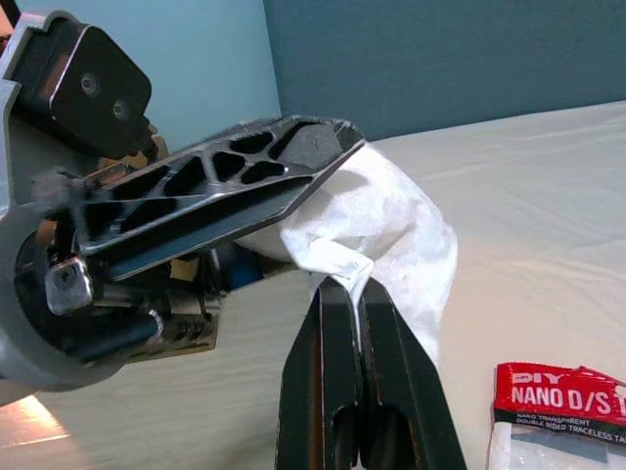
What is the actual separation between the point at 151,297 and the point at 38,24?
0.281 feet

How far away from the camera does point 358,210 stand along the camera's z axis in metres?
0.11

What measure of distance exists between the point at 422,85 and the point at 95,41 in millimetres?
773

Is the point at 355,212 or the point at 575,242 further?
the point at 575,242

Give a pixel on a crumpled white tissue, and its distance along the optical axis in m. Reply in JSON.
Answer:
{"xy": [386, 220], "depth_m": 0.110}

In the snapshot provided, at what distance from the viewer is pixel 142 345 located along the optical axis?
9.7 cm

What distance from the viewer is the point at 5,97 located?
105mm

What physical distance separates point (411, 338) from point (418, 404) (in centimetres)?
1.5

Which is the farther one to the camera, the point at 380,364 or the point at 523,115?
the point at 523,115

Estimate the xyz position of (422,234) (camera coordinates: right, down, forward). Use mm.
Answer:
(33, 1, 121)

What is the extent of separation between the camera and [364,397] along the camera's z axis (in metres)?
0.07

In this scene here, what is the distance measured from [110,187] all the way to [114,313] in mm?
31

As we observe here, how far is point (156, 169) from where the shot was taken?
0.289 feet

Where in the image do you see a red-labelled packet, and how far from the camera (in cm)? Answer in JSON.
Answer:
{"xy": [561, 417], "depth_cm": 25.5}

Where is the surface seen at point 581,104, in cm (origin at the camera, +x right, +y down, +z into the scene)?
(57.1, -26.7, 83.9)

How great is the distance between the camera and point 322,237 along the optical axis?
10.0 centimetres

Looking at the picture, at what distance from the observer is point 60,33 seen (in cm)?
11.7

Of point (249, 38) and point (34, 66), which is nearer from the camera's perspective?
point (34, 66)

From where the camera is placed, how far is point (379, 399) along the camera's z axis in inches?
2.60
